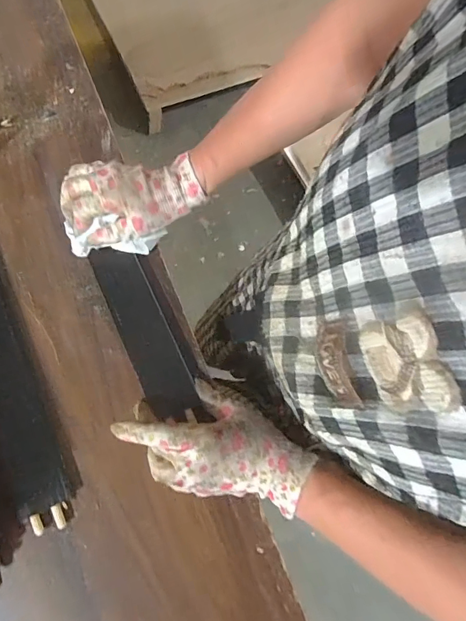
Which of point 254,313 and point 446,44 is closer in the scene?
point 446,44

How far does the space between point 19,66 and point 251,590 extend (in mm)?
650

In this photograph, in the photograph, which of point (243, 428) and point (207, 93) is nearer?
point (243, 428)

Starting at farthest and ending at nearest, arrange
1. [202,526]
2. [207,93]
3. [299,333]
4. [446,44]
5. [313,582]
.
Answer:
[207,93] > [313,582] > [202,526] > [299,333] > [446,44]

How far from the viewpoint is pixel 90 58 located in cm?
153.1

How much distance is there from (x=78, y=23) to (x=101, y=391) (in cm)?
166.0

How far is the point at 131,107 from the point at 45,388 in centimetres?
135.0

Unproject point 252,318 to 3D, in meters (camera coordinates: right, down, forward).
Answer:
(0.015, 0.009, 0.462)

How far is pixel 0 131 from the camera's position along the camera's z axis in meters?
0.461

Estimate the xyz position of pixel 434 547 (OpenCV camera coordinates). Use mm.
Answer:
(130, 161, 312)

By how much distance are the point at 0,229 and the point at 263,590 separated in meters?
0.444

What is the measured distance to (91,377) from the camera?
1.298 feet

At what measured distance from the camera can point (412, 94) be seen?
0.670ft

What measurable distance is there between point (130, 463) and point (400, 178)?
1.056 feet

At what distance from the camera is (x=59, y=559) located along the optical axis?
339mm

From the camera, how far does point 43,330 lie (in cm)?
39.5

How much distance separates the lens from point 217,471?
1.125 ft

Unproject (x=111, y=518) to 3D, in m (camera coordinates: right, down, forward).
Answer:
(-0.115, 0.192, 0.363)

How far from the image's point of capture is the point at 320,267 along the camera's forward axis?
0.262 meters

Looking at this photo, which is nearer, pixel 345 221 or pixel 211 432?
pixel 345 221

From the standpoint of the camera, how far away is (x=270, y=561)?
0.379 metres

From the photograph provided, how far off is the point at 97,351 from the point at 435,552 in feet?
1.026

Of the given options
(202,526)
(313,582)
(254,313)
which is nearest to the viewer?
(202,526)
